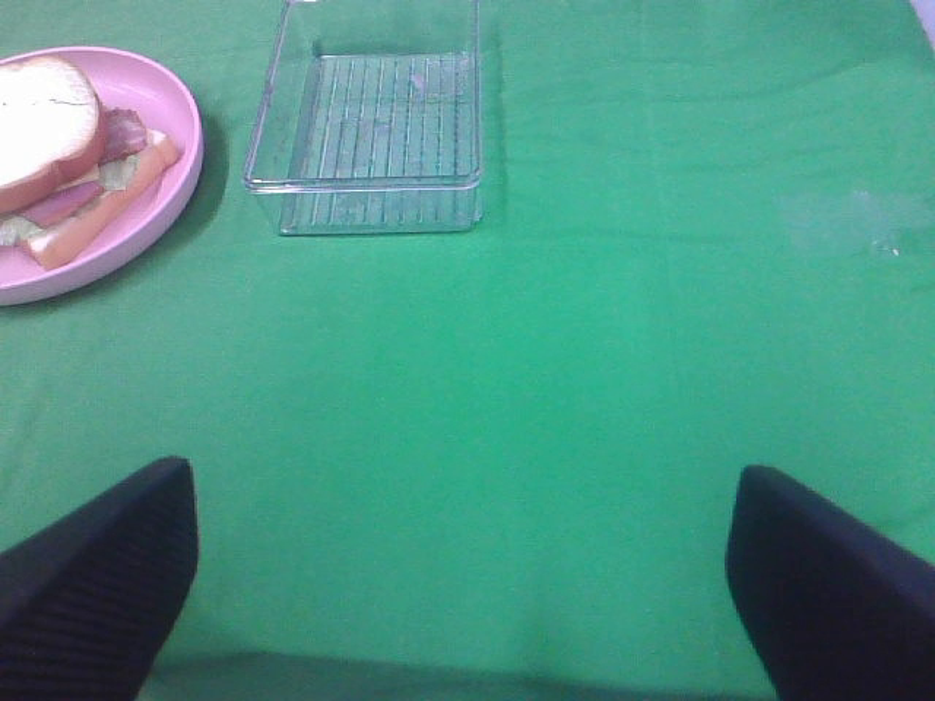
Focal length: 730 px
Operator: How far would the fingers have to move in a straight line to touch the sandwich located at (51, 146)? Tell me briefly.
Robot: The straight-line distance between the gripper tips and the sandwich located at (51, 146) is 401 mm.
